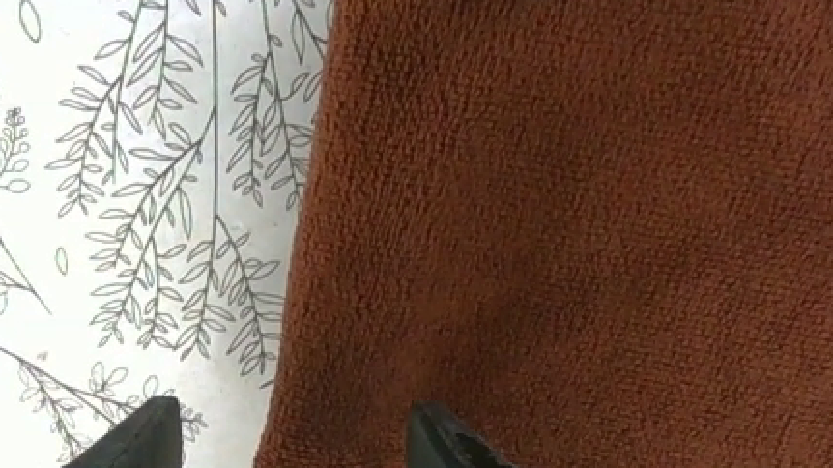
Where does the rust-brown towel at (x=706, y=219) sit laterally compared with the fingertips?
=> 7.0 centimetres to the right
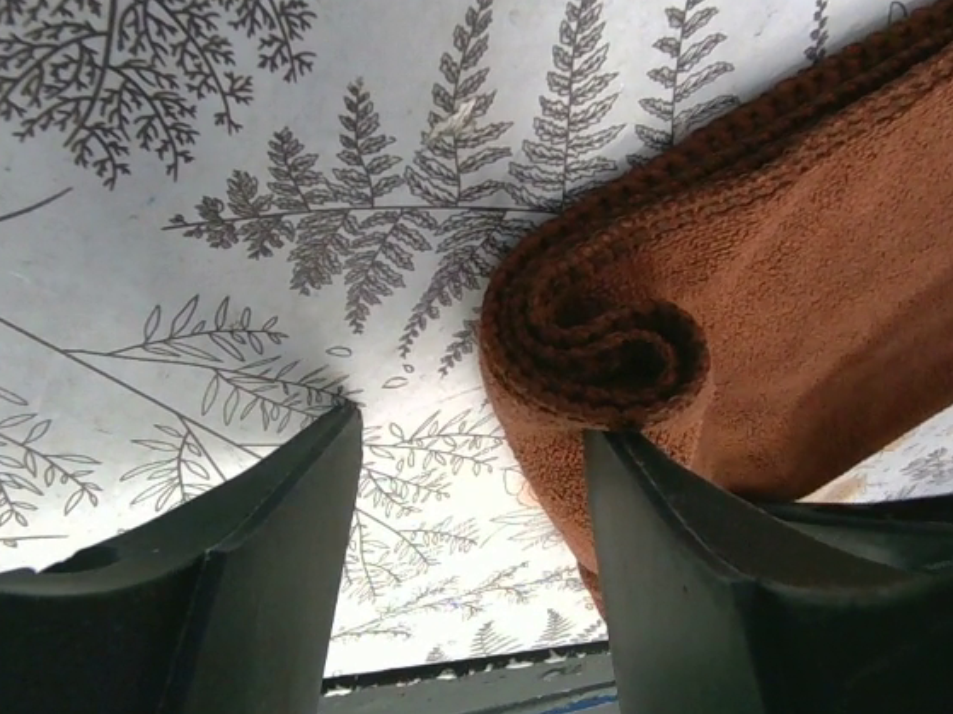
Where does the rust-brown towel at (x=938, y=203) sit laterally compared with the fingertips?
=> 10.7 centimetres to the right
